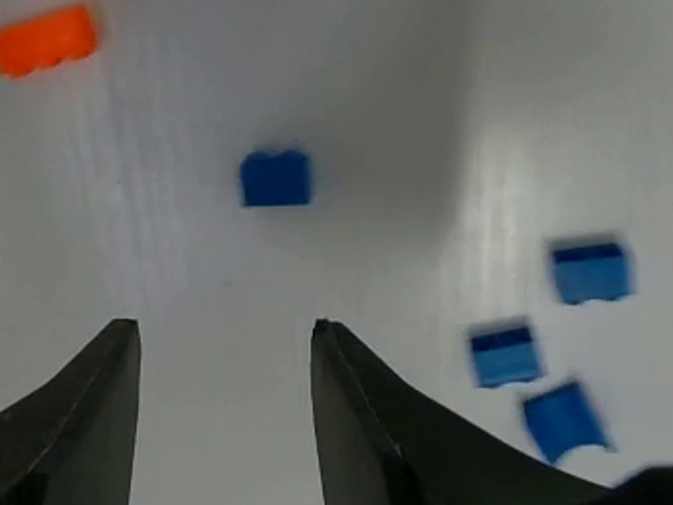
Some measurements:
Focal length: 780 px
Let me know the depth of the surface at 268,193. Report lengths in cm. Just the number.
Answer: 18
How far does the camera sit from the surface at 264,6, in cm? Just the number.
Answer: 17
What is the true 3D distance from the surface at 293,191 to the surface at 264,6, in cm? Just the number.
Answer: 4
